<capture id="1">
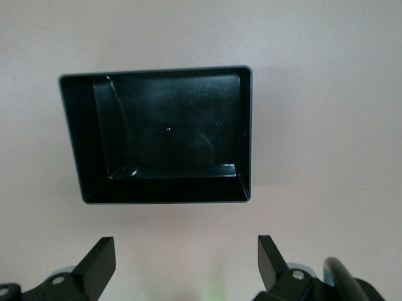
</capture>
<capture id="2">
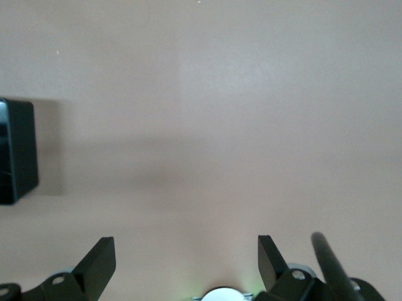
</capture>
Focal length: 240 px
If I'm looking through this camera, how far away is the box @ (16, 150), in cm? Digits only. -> 52.4
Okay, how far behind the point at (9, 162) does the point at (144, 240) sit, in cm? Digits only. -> 16.9
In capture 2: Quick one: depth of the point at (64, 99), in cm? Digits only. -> 59.6
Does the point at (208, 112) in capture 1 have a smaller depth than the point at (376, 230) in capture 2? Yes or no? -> Yes
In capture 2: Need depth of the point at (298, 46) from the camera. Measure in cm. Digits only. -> 59.7
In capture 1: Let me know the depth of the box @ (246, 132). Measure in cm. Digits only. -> 44.8
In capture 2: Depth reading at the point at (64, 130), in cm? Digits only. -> 61.1
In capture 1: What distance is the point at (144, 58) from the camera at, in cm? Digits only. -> 47.9
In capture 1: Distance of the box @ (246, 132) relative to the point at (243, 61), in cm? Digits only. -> 14.2
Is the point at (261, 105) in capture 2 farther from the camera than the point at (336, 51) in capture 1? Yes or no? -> Yes
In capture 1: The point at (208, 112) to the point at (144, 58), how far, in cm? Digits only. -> 16.5
